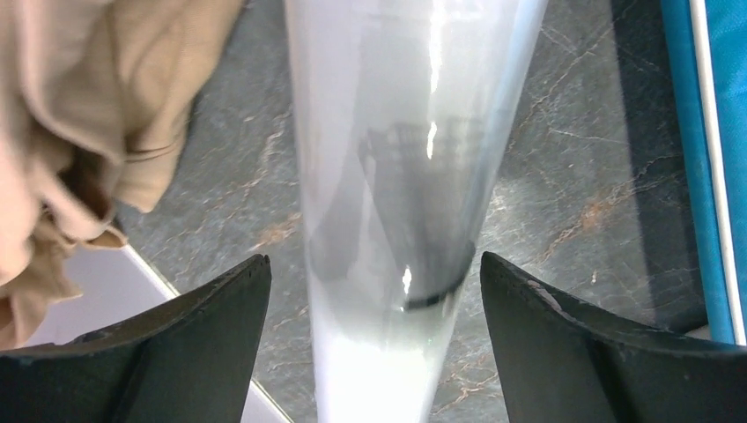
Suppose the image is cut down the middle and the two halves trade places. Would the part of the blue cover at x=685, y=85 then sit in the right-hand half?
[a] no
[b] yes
a
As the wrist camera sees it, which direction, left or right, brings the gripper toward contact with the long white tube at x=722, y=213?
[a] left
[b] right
b
